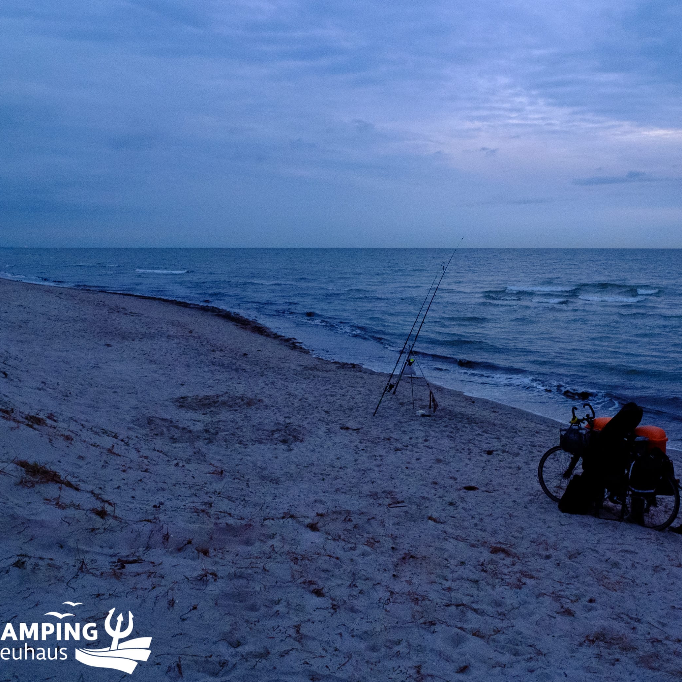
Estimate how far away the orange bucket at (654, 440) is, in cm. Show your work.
Edge pixels: (634, 429), (668, 440)
Real span ≈ 37.8 cm
Span in pixels = √((668 − 634)² + (440 − 429)²) = 36 px
Focal length ≈ 520 px
Distance = focal length × real span / span in pixels = 520 × 37.8 / 36 = 546.0 cm
